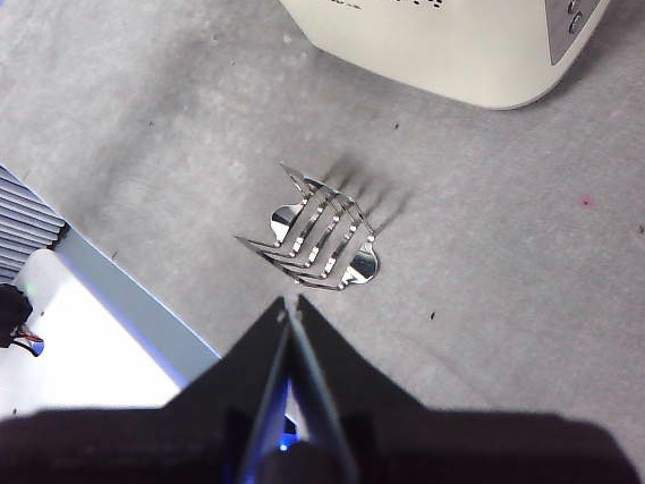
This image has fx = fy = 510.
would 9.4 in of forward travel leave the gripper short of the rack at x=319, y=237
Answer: yes
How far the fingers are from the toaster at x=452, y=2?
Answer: approximately 23.5 cm
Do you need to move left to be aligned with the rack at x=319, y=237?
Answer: no
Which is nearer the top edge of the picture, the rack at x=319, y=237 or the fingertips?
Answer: the rack at x=319, y=237
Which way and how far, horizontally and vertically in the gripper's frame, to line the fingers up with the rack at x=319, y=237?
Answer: 2.4 cm to the right, 11.3 cm down
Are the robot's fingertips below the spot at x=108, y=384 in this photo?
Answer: no
